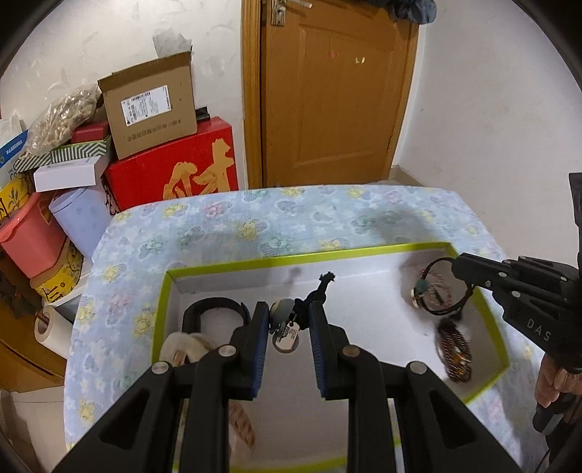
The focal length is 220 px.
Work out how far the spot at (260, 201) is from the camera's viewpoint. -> Roughly 0.277 m.
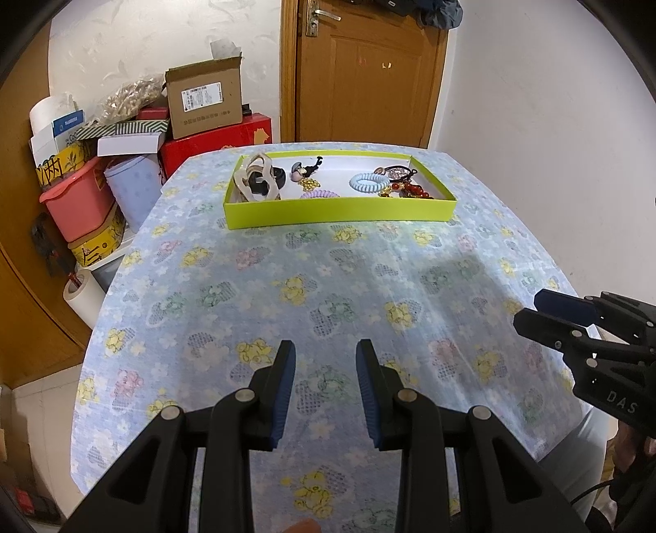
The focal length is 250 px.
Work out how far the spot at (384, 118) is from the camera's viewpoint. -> Roughly 1.063 m.
